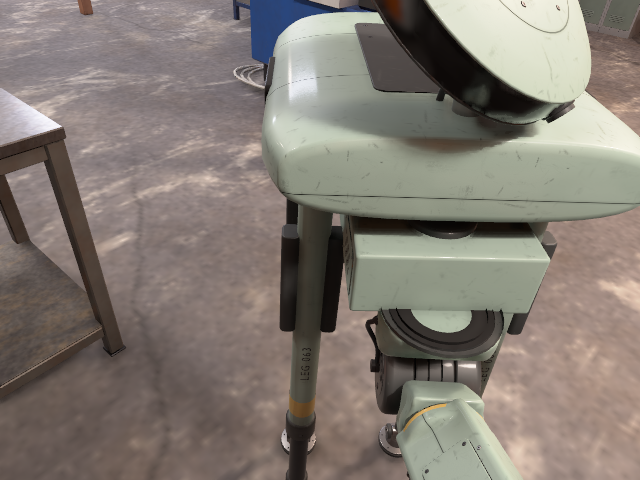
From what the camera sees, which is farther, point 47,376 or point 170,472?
point 47,376

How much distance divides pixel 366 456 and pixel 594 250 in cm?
143.9

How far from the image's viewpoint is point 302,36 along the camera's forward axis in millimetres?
675

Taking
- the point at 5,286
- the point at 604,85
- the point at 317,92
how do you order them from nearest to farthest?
the point at 317,92 < the point at 5,286 < the point at 604,85

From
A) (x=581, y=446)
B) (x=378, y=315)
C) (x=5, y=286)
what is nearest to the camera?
(x=378, y=315)

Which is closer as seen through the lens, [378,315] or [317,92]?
[317,92]

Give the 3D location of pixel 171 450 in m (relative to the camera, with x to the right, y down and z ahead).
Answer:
(-0.401, 0.568, 1.330)

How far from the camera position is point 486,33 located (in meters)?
0.336

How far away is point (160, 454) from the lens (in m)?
1.319

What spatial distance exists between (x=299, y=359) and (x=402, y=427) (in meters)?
0.269

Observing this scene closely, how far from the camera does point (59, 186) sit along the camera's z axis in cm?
118.5

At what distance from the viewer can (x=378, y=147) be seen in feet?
1.404

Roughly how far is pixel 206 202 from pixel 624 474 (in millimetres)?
1839

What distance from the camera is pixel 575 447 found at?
139.8 centimetres

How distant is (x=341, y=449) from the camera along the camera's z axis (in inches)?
53.42

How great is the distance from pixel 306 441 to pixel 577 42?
0.754 metres

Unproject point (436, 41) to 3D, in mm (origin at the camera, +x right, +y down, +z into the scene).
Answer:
(80, -136, 336)

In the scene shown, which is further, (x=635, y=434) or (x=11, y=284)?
(x=11, y=284)

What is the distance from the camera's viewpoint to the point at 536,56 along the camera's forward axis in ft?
1.179

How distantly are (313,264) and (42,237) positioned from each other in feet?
5.876

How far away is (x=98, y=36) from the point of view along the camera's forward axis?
4.185m

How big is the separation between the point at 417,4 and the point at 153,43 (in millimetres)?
4314

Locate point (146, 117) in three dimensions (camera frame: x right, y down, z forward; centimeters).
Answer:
(-104.7, -73.9, 297.1)
